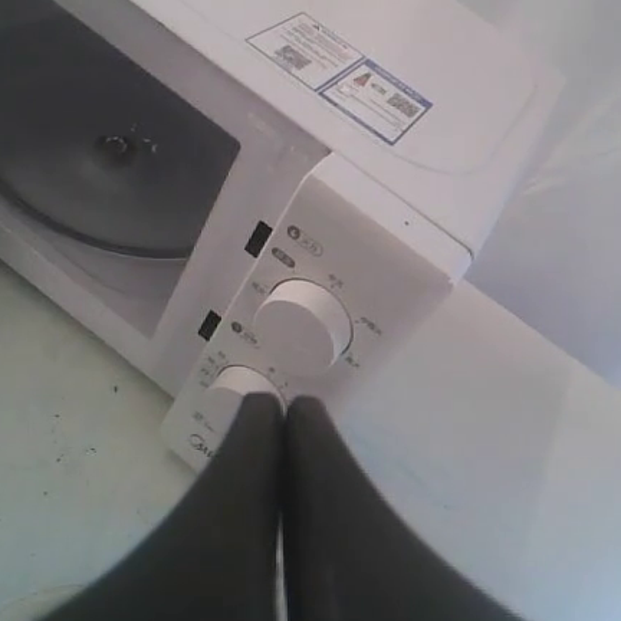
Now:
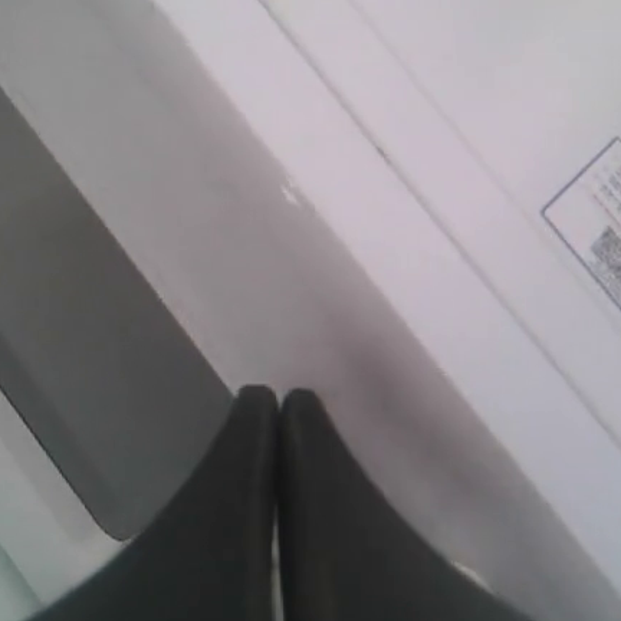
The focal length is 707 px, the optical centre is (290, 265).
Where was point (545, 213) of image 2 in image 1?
[248, 40]
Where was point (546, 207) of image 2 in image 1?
[249, 38]
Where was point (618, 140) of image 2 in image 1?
[303, 13]
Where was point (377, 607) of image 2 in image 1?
on the gripper
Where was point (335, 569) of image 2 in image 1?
on the gripper
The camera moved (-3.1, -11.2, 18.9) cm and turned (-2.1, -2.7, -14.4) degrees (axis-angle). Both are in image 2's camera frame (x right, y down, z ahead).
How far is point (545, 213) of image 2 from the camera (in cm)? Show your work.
Match in image 1: (248, 40)
Lens distortion: small
Corrected for the turn = (248, 40) rotated by (2.1, 2.7, 14.4) degrees = (342, 12)
Shift in x = 342 - 545 = -203 px
Pixels from centre = 342 - 290 = 52 px
Depth = (focal length * move right - pixels from centre * move ahead) / shift = (707 * (-3.1) - 52 * 18.9) / (-203) = (-2191.7 - 982.8) / (-203) = -3174.5 / (-203) = 15.6 cm
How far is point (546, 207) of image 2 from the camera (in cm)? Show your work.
Match in image 1: (249, 38)
Lens distortion: small
Corrected for the turn = (249, 38) rotated by (2.1, 2.7, 14.4) degrees = (343, 10)
Shift in x = 343 - 546 = -203 px
Pixels from centre = 343 - 290 = 53 px
Depth = (focal length * move right - pixels from centre * move ahead) / shift = (707 * (-3.1) - 53 * 18.9) / (-203) = (-2191.7 - 1001.7) / (-203) = -3193.4 / (-203) = 15.7 cm
